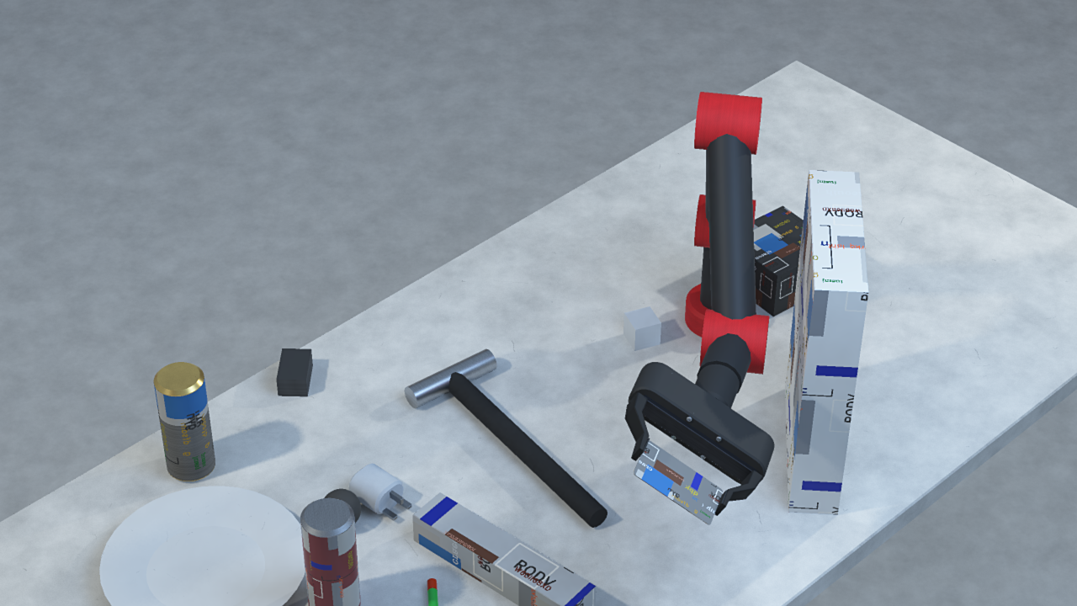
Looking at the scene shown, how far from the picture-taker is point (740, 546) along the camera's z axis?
2185mm

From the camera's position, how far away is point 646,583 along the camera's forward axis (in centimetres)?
214.4

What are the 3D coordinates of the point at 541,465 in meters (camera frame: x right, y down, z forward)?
(0.003, 0.175, 2.244)

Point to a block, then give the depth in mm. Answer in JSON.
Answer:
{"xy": [642, 328], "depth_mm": 2406}

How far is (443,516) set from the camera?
2161mm

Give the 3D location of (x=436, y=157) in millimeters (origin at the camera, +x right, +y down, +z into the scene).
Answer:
(-208, -295, 4214)

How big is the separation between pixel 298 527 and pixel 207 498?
0.111 m

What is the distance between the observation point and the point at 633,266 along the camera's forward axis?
2.545 meters

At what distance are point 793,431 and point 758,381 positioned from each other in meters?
0.177

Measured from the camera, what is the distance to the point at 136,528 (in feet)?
7.159

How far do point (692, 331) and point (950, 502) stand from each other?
118.2 centimetres

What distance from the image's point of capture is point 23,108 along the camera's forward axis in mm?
4343

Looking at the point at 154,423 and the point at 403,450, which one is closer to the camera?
the point at 403,450

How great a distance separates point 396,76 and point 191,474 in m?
2.299

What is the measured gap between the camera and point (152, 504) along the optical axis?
7.230 ft

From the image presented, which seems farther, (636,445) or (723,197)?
(723,197)

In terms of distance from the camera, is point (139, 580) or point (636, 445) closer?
point (636, 445)

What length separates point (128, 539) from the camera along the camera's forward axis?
2.170 metres

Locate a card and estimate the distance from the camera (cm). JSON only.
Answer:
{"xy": [678, 482], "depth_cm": 191.6}
